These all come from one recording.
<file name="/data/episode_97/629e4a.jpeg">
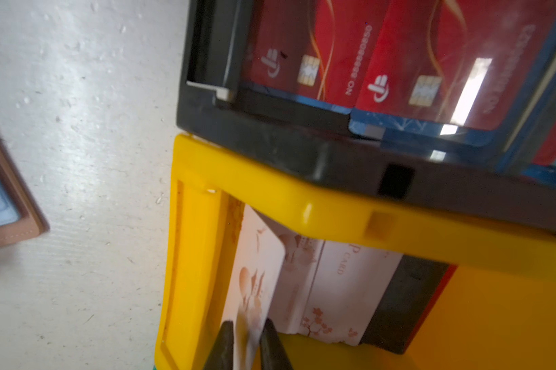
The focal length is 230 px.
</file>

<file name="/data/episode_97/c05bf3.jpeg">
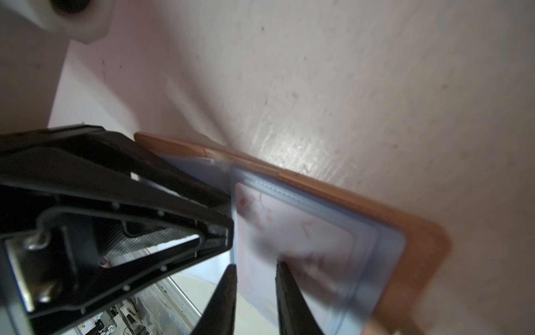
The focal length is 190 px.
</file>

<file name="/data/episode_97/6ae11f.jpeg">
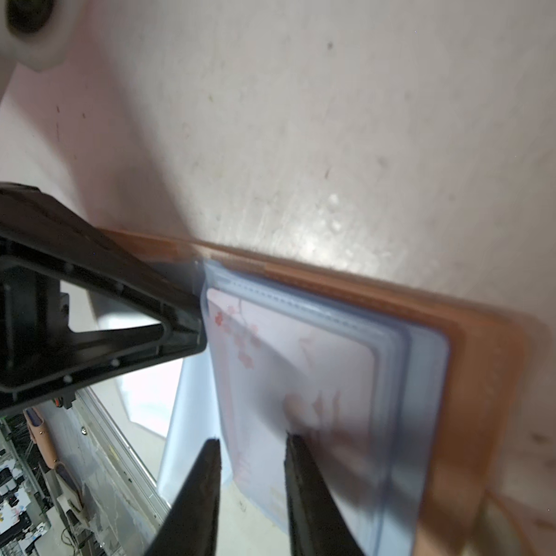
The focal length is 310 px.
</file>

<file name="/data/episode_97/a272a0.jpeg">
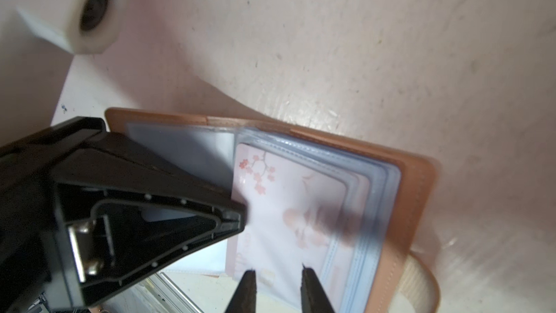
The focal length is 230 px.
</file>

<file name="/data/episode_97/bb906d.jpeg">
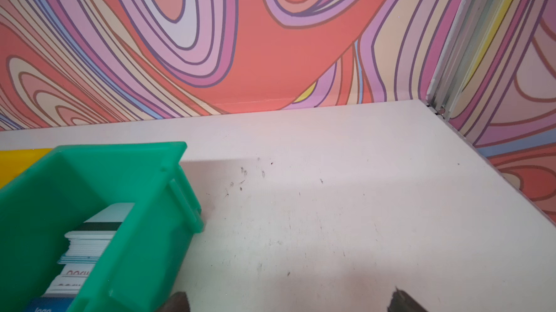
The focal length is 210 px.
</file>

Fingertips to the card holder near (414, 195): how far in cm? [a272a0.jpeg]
6.2cm.

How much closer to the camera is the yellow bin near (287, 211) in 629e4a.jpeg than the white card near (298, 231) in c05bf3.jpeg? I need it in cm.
3.7cm.

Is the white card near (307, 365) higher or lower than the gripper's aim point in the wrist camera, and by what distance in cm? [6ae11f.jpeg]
Up 2.7cm.

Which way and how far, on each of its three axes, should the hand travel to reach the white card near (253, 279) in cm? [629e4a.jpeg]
Right 0.1cm, up 2.8cm and forward 0.0cm.

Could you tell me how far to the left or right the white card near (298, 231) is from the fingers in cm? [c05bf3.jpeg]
Right 1.8cm.

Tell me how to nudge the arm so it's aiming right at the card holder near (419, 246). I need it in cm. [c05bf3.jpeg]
Right 5.4cm and up 3.7cm.

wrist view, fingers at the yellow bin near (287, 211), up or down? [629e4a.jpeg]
Up.

